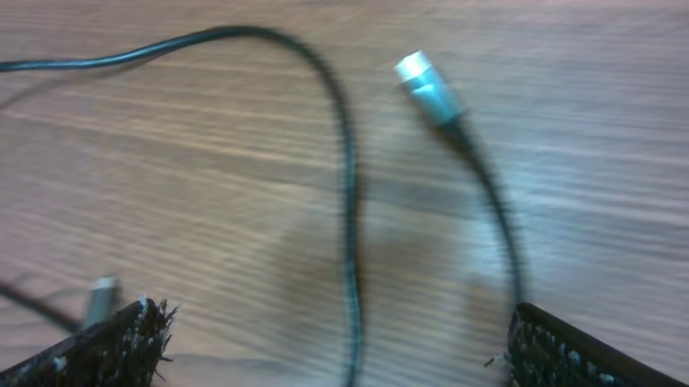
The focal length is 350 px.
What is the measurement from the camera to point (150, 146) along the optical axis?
19.2 cm

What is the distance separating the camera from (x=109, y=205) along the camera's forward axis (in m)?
0.196

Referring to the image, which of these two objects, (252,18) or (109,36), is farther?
(109,36)

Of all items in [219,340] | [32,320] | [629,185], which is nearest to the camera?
[629,185]

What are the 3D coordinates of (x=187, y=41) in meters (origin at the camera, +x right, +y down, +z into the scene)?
(-0.085, -0.083, 0.192)

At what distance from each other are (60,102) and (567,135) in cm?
27.6

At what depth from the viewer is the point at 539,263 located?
0.460ft

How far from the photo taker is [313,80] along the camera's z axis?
0.172 m

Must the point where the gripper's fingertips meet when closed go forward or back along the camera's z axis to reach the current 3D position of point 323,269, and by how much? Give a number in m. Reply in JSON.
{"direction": "forward", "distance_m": 0.067}

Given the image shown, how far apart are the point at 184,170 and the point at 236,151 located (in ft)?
0.104

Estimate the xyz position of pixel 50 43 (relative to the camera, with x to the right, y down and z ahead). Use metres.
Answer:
(-0.184, -0.094, 0.218)

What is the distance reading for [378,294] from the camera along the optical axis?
15.5 centimetres

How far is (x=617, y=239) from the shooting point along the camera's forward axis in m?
0.134

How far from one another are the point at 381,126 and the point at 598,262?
104 millimetres

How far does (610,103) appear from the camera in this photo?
0.139m

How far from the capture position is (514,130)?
0.483ft

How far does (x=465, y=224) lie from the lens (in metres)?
0.149

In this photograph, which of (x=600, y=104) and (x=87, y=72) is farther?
(x=87, y=72)

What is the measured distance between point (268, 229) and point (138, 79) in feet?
0.392

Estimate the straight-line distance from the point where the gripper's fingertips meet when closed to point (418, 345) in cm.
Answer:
7.1

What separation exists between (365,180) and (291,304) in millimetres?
68

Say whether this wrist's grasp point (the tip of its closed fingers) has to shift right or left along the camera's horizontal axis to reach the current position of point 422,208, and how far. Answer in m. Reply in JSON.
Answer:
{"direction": "right", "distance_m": 0.036}

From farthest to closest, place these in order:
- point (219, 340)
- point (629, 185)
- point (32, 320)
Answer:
point (32, 320), point (219, 340), point (629, 185)

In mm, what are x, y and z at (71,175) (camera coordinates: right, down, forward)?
(-160, -9, 205)

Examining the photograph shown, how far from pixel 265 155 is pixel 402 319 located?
10.1cm

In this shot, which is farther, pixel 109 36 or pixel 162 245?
pixel 109 36

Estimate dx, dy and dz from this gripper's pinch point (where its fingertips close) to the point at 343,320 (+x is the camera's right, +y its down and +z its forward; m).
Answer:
(0.001, 0.024, 0.063)
